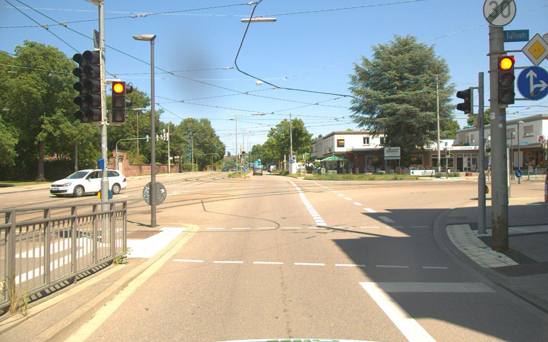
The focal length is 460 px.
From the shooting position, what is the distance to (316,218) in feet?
45.3

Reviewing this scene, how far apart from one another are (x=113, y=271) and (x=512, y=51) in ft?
24.9

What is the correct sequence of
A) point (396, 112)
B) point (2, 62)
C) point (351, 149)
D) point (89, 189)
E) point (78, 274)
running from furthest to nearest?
point (351, 149)
point (396, 112)
point (2, 62)
point (89, 189)
point (78, 274)

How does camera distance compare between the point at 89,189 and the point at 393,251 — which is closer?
the point at 393,251

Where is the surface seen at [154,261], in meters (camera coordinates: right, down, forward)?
(-2.01, 1.45, 7.48)

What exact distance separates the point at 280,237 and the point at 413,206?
8888mm

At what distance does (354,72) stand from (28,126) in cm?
4278

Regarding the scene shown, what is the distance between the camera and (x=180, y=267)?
7.17 meters

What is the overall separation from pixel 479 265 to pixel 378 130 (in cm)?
5604

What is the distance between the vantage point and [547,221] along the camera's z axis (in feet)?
37.7

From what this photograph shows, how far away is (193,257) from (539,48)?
7.08 m

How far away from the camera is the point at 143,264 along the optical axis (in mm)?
7158

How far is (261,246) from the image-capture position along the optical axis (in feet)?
30.1

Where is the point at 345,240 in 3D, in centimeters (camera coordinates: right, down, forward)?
(143, 147, 984)

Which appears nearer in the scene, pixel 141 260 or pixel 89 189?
pixel 141 260

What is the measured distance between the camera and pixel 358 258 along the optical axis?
26.2 feet

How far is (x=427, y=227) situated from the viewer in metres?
11.6

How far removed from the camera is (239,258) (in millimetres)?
7857

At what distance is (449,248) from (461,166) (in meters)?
70.9

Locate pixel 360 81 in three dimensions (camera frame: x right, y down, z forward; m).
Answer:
(11.55, -11.63, 64.77)

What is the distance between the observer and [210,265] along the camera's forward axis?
7.48 metres

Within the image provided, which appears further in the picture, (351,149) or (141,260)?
(351,149)

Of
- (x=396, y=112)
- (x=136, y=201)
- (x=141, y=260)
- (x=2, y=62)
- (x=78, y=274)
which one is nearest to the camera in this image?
(x=78, y=274)
